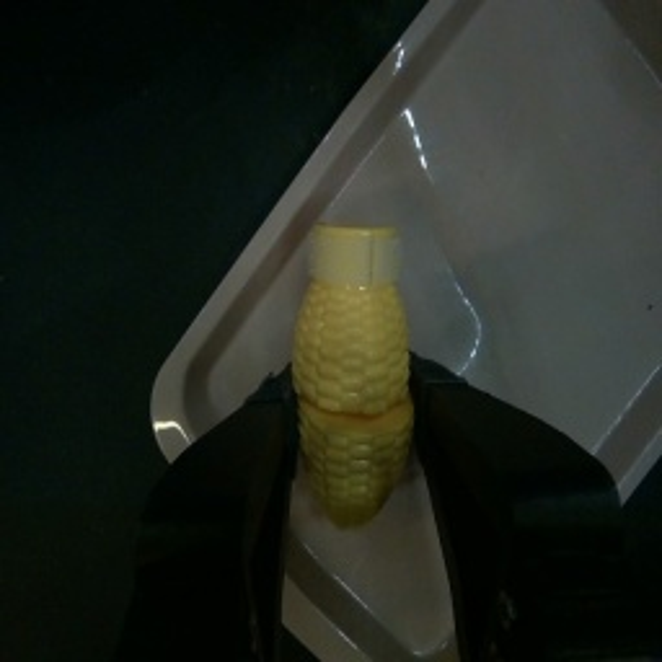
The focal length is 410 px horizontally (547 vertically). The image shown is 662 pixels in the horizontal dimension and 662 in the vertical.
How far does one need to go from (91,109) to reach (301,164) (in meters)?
0.068

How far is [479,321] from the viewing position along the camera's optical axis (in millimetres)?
137

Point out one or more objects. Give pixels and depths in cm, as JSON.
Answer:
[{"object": "pale tray", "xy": [508, 241], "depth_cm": 13.6}, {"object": "corn", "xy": [352, 376], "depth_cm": 10.3}]

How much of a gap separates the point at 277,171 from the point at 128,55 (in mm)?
55

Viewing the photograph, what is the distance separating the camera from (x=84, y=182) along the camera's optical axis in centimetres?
13.0

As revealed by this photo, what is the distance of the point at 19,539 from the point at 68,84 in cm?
11.5

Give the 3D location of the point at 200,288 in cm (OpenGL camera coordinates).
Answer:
(-4.4, 1.0, -13.4)

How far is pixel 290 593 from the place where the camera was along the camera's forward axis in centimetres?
14.0

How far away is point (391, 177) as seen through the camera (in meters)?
0.133

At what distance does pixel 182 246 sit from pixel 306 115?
0.170ft

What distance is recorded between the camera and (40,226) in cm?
13.1

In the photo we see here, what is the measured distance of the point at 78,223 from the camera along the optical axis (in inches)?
5.16

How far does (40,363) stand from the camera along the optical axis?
134mm

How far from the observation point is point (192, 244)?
13.3 centimetres

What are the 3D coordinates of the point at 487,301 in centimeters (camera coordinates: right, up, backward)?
(5.2, 0.7, -13.7)
